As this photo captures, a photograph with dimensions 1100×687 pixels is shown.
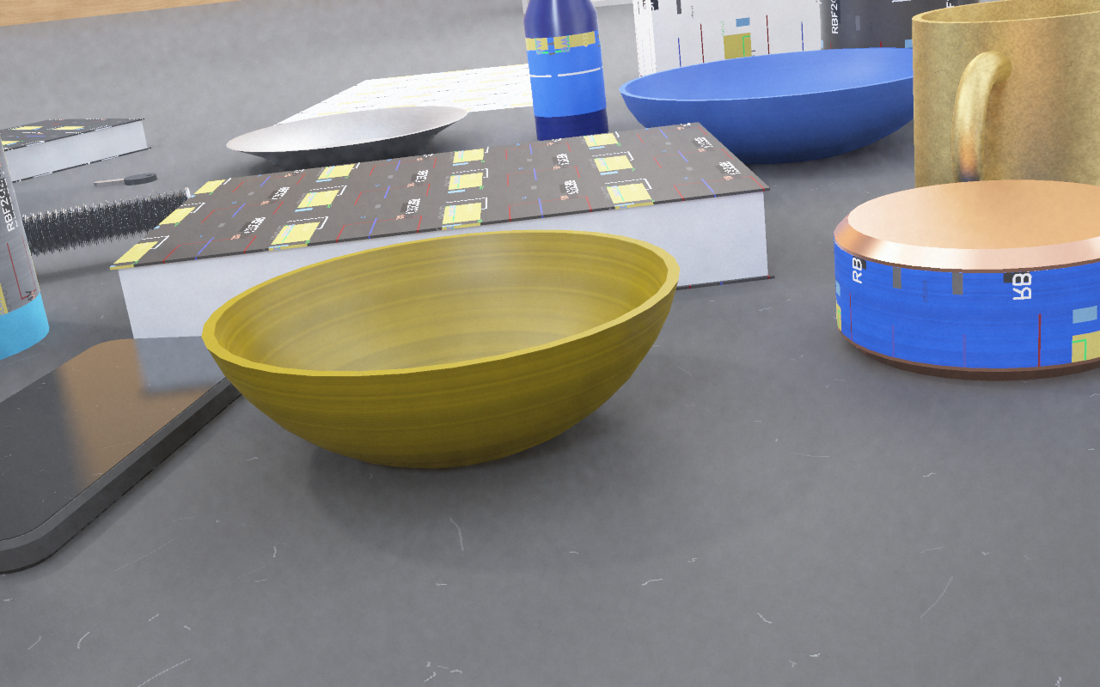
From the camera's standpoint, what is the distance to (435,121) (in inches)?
31.13

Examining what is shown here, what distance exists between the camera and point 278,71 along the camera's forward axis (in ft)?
4.646

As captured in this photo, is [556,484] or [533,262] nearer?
[556,484]

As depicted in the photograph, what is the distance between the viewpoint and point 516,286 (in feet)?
1.196

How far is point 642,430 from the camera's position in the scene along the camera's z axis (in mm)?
309

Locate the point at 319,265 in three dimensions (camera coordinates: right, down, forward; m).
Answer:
(-0.067, -0.023, 0.355)

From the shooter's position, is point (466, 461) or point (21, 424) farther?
point (21, 424)

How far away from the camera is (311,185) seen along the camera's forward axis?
1.676 feet

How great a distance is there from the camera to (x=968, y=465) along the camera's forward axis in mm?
271

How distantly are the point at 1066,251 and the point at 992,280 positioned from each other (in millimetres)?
19

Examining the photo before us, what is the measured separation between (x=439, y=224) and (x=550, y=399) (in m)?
0.155

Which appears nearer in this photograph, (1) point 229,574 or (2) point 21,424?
(1) point 229,574

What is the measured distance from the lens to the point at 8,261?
434 millimetres

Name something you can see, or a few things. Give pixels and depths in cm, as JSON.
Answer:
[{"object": "bolt", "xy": [98, 222], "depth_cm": 54.6}, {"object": "mug", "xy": [1023, 96], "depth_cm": 40.1}]

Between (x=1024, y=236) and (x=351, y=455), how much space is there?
0.579 ft

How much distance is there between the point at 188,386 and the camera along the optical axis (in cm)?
35.7

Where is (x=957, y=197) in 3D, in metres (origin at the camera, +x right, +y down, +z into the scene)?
(0.119, -0.043, 0.356)

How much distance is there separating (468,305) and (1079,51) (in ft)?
0.700
